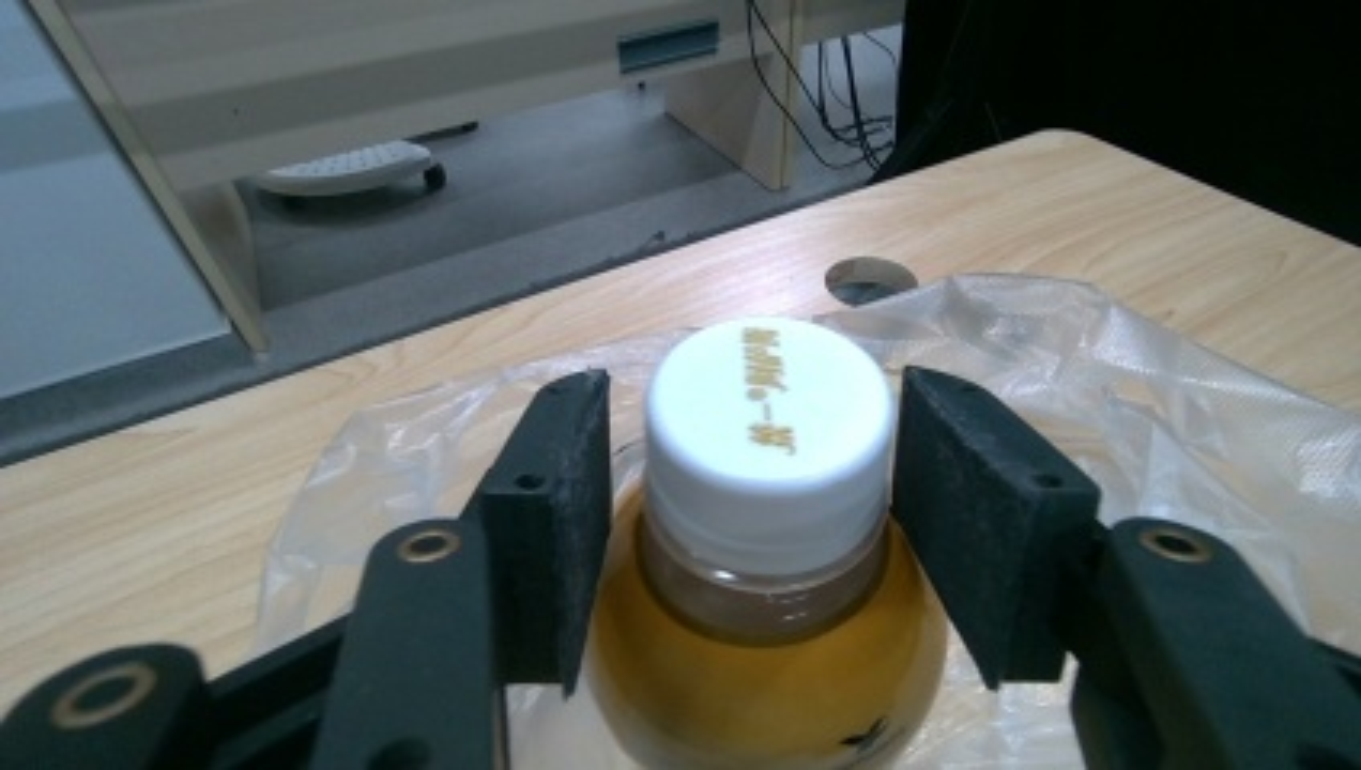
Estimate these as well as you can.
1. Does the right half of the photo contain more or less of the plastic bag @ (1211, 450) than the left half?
More.
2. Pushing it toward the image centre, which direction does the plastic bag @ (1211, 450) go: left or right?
Left.
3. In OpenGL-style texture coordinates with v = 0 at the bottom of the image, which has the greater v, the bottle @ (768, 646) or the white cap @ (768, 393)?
The white cap.
